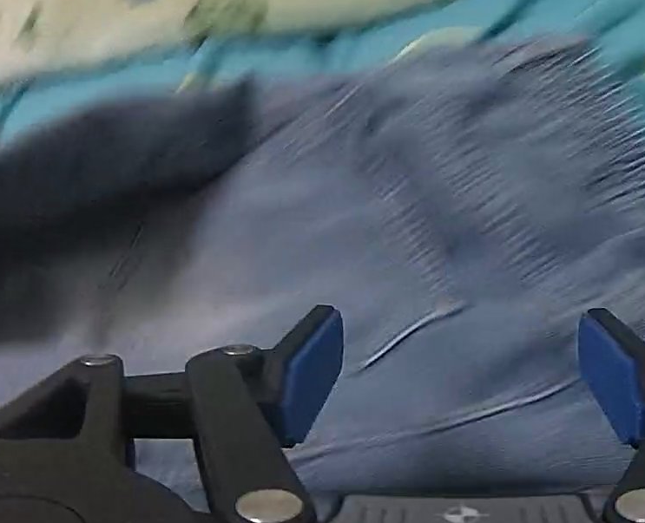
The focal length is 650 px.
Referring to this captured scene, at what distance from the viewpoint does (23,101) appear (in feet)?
1.935

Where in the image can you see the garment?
(377,205)

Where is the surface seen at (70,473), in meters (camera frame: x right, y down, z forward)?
(-0.029, 0.024, 0.067)

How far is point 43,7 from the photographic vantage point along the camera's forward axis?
58.4 centimetres

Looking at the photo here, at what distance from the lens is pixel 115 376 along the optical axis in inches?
3.51

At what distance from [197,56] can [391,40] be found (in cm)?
16.4

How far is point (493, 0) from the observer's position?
0.429 m

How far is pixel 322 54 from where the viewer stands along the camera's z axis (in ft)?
1.619

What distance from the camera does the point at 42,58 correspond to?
58.6 centimetres

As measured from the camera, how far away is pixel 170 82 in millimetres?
493

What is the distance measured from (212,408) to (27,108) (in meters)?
0.584

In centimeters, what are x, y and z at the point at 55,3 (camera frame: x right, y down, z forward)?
(-28.0, -24.2, 57.9)

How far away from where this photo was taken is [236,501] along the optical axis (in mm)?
64
